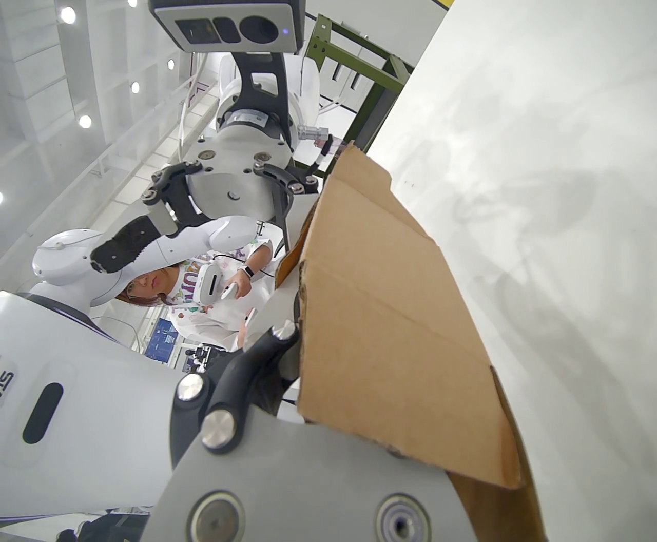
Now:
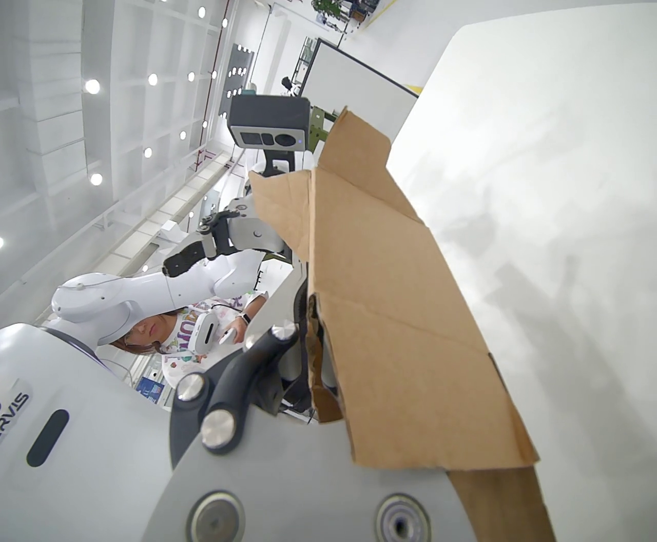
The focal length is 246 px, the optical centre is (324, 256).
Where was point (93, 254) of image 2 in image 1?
[94, 202]
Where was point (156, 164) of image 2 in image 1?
[145, 100]
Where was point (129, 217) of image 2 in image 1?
[124, 162]
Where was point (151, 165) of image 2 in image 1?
[140, 102]
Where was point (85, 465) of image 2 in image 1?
[87, 435]
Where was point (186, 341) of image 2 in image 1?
[190, 292]
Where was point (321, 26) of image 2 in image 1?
out of view
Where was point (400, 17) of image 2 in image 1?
out of view
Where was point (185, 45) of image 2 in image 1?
out of view
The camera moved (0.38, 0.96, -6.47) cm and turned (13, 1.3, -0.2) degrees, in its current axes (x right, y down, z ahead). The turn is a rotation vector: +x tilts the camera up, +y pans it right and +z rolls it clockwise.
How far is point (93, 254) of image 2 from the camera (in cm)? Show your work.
In image 1: (94, 202)
Lens distortion: too large to triangulate
Depth by eye ≈ 423.6 cm
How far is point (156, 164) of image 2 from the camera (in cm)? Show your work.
In image 1: (145, 100)
Lens distortion: too large to triangulate
Depth by eye ≈ 505.6 cm
